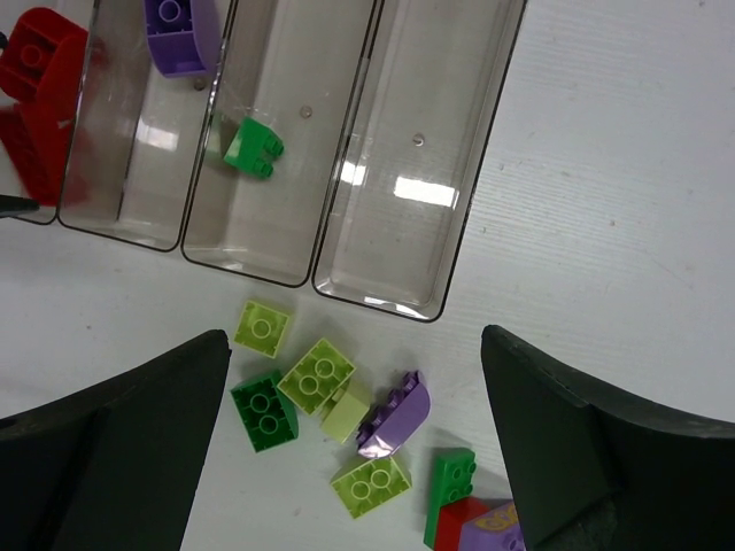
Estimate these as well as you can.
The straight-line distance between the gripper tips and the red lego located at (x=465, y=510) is 0.214 metres.
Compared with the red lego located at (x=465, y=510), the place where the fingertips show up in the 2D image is higher.
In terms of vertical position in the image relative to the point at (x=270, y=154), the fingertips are further down.
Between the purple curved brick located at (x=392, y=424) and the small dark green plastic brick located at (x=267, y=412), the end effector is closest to the purple curved brick.
